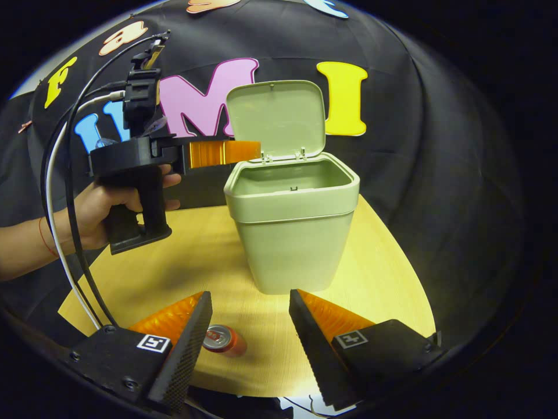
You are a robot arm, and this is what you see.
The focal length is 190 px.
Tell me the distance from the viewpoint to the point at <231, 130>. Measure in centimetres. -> 49.9 cm
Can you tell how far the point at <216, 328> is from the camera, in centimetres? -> 20.8 cm
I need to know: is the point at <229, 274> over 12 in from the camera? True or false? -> true
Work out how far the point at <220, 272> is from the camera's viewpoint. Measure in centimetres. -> 44.4 cm
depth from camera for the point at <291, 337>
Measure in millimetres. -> 273 mm
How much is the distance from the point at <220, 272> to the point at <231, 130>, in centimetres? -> 45.6 cm
